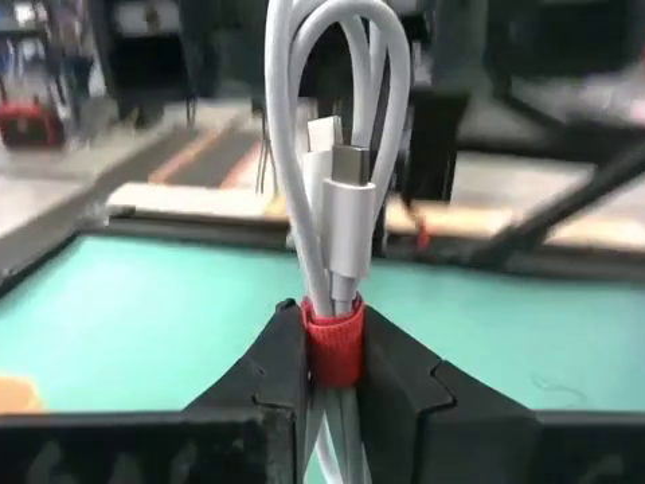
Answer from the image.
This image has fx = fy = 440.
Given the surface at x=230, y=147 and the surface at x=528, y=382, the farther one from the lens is the surface at x=230, y=147.
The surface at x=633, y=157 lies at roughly 421 millimetres from the camera.
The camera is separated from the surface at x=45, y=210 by 2425 millimetres.
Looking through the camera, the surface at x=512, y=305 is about 438 millimetres away.
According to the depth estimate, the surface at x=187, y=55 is 151 millimetres from the camera.
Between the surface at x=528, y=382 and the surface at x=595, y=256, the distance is 222 millimetres.
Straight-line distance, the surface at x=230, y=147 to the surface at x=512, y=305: 3199 millimetres.
